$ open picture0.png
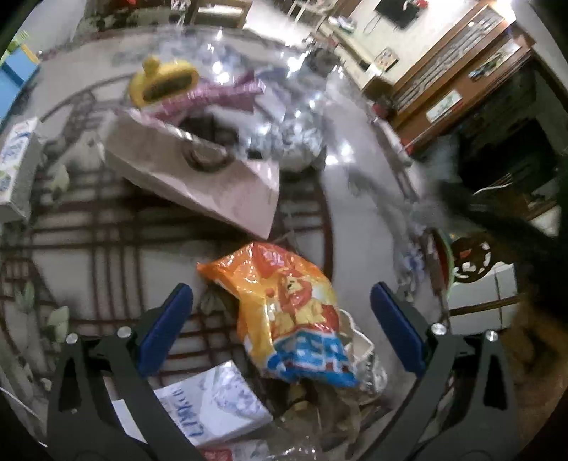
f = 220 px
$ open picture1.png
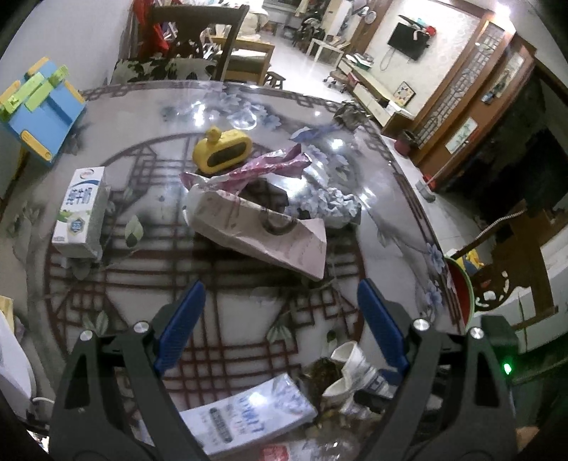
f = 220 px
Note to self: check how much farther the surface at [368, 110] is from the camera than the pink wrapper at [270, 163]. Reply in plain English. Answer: It's 90.9 inches farther away.
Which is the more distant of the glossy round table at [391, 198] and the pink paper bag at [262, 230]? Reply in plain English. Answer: The glossy round table is farther.
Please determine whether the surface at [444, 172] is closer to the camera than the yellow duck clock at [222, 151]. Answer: No
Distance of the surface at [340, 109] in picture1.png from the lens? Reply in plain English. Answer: It's 18.9 inches away.
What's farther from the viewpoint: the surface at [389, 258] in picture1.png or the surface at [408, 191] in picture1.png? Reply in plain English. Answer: The surface at [408, 191] in picture1.png is farther.
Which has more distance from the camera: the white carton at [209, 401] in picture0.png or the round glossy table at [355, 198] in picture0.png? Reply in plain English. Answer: The round glossy table, by depth.
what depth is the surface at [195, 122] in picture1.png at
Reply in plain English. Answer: The surface at [195, 122] in picture1.png sits about 13.5 inches away.
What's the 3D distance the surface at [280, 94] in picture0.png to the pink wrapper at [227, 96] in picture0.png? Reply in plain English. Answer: They're about 5.9 inches apart.
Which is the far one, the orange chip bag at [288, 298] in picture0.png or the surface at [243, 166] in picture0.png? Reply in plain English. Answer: The surface at [243, 166] in picture0.png, by depth.
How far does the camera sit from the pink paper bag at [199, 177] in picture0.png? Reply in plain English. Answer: Its depth is about 5.9 inches.
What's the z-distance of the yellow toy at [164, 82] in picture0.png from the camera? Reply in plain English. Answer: The camera is 7.1 inches from the yellow toy at [164, 82] in picture0.png.
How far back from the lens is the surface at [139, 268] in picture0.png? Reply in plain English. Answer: About 5.8 inches from the camera.
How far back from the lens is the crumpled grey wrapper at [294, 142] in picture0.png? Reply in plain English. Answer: 8.2 inches.
